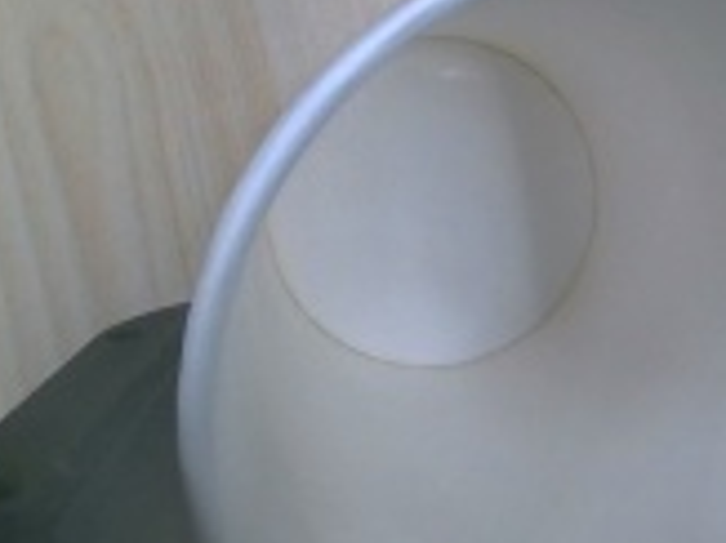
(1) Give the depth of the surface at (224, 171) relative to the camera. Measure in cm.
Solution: about 17.7 cm
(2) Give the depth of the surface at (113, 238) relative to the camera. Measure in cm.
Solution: about 17.7 cm
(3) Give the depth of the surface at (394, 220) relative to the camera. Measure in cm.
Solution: about 16.5 cm
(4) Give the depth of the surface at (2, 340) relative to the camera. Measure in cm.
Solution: about 17.7 cm
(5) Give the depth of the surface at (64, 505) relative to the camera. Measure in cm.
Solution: about 6.8 cm
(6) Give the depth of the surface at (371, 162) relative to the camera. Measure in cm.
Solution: about 16.4 cm
